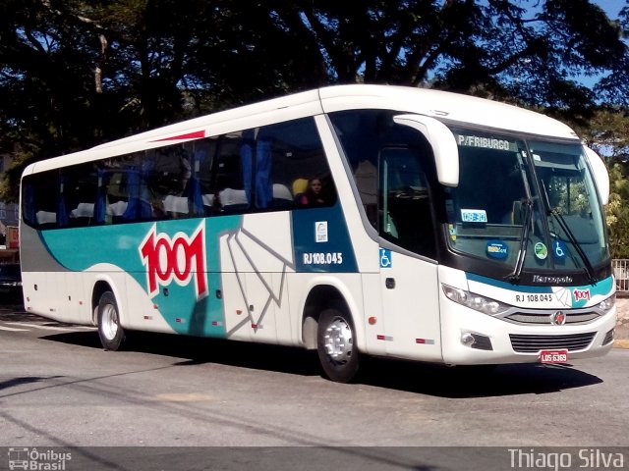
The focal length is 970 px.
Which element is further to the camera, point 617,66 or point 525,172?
point 617,66

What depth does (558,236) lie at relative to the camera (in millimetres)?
10805

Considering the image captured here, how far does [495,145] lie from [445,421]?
3350 mm

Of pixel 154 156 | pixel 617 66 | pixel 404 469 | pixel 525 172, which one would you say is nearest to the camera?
pixel 404 469

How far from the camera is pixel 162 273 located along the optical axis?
15.2 metres

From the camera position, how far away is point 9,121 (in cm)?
3228

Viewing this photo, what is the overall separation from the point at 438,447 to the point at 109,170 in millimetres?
10370

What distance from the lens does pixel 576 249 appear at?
1091 centimetres

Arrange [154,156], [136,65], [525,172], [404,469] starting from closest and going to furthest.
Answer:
1. [404,469]
2. [525,172]
3. [154,156]
4. [136,65]

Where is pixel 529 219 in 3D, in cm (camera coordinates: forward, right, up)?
(1063, 236, 18)

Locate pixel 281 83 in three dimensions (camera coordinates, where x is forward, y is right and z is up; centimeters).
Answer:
(2689, -92, 422)

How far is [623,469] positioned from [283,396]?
14.8 feet

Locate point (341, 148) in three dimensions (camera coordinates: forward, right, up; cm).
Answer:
(1153, 32, 104)

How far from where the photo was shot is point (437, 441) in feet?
27.0

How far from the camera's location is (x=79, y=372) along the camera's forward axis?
43.1ft

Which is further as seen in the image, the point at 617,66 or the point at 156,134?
the point at 617,66

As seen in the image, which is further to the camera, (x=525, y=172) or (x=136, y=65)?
(x=136, y=65)

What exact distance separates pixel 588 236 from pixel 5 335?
13.0 meters

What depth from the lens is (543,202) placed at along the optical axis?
1077 cm

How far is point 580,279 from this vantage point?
10.8 metres

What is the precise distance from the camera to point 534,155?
11070mm

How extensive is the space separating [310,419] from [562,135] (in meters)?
4.79

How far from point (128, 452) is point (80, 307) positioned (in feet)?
32.8
